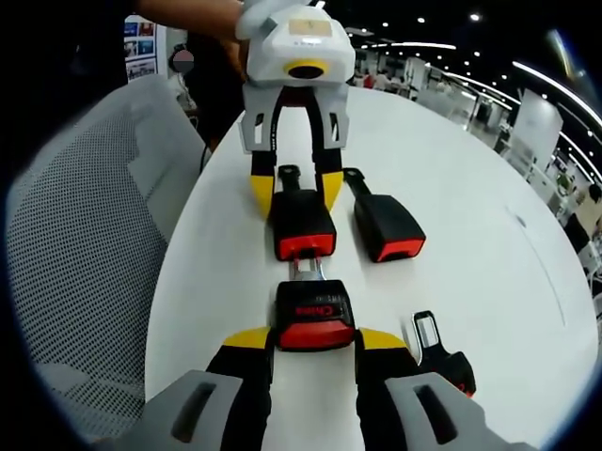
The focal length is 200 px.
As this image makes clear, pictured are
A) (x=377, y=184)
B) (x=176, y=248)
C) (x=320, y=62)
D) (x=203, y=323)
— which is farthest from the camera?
(x=377, y=184)

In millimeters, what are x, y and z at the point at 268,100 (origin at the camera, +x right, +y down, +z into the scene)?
(-33, -111, 139)

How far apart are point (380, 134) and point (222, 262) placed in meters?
0.439

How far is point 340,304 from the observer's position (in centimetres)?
11.6

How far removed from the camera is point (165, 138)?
0.732ft

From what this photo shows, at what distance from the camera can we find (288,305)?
0.378ft

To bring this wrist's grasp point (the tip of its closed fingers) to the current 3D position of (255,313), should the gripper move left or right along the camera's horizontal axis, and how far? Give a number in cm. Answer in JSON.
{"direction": "left", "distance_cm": 4.5}

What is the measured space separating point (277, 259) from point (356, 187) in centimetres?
13.8

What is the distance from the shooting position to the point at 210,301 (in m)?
0.146

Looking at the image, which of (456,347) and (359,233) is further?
(359,233)

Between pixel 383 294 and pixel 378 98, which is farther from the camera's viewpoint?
pixel 378 98

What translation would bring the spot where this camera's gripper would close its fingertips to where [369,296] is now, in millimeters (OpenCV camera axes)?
(48, -8, 31)

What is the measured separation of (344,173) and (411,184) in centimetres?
11.0

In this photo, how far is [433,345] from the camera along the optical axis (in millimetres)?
111

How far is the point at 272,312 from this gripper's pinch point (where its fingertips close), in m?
0.036

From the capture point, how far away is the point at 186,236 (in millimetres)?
189

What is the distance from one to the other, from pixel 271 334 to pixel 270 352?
0.014m

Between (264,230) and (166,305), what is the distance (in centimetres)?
12.3

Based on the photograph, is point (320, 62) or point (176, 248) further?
point (176, 248)

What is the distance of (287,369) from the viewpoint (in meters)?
0.115

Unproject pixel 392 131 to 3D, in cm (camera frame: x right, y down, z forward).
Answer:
(22.8, -27.1, 45.1)

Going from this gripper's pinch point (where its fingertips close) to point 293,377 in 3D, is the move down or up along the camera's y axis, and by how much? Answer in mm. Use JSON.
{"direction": "down", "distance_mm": 39}

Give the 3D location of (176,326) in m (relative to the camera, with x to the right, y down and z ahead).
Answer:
(-0.108, 0.078, 0.126)

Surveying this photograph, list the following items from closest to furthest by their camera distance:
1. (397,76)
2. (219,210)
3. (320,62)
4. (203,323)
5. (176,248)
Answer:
(320,62), (203,323), (176,248), (219,210), (397,76)

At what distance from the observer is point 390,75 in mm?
3804

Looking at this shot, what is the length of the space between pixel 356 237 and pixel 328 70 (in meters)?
0.155

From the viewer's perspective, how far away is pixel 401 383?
49mm
